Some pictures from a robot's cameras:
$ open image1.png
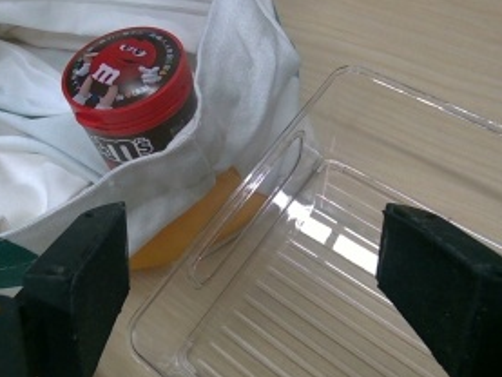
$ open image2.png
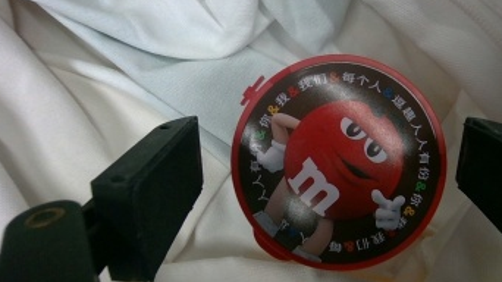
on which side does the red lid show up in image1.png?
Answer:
Left.
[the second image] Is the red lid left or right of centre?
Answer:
Right.
